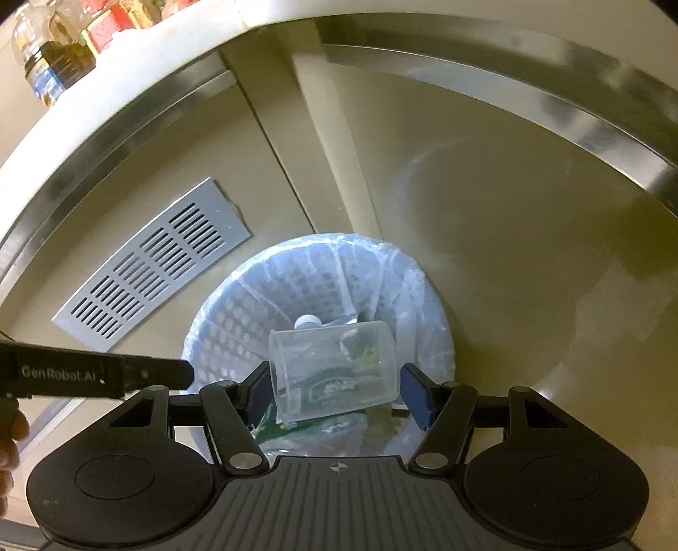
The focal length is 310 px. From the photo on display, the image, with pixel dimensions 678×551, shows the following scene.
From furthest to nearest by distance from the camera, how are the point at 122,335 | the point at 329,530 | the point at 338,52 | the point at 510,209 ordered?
the point at 122,335 > the point at 338,52 > the point at 510,209 > the point at 329,530

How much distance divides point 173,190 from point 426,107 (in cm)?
21.2

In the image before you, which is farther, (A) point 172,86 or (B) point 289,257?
(B) point 289,257

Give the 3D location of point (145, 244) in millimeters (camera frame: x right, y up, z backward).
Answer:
(-176, 44, -251)

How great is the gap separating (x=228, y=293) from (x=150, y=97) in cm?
20.7

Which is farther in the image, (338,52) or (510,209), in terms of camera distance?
(338,52)

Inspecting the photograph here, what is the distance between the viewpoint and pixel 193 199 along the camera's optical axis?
252 mm

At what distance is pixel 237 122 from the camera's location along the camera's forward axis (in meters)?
0.227

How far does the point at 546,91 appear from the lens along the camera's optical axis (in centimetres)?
6.5

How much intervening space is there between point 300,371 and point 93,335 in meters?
0.287

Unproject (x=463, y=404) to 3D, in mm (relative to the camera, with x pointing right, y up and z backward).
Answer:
(35, -31, -80)

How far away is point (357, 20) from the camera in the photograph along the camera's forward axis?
0.113 meters

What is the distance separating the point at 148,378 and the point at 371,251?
21.5 centimetres

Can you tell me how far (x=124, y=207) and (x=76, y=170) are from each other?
58mm

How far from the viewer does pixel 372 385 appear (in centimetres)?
13.5

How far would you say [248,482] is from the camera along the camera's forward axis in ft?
0.164

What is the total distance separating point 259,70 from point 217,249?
0.173 meters

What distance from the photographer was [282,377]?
5.12 inches

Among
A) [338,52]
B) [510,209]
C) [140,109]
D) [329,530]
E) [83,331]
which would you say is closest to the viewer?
[329,530]

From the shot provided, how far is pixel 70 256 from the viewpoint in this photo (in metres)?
0.211

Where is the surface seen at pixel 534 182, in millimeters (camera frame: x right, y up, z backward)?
(72, 40, -95)

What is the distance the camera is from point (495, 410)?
0.079 meters

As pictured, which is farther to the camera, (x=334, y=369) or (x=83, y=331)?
(x=83, y=331)
